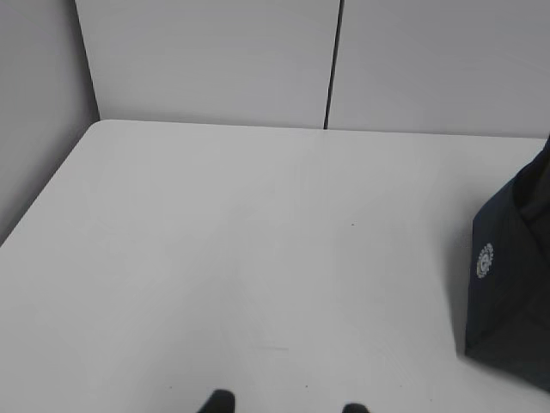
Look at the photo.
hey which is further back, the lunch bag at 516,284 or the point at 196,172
The point at 196,172

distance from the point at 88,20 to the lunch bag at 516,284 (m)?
0.568 meters

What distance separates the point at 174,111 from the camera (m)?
0.633 meters

